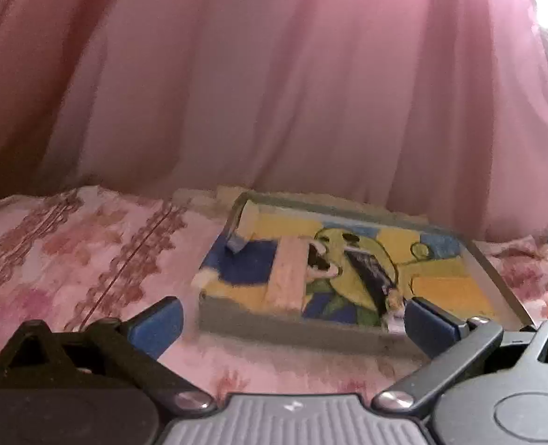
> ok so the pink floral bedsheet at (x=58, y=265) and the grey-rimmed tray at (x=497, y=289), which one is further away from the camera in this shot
grey-rimmed tray
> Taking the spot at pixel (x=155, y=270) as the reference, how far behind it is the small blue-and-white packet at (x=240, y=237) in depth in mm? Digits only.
74
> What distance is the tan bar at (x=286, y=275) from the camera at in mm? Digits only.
337
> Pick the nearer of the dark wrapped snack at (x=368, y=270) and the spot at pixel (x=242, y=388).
spot at pixel (x=242, y=388)
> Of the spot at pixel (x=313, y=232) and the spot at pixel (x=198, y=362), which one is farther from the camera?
spot at pixel (x=313, y=232)
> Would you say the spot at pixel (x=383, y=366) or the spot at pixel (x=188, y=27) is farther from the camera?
spot at pixel (x=188, y=27)
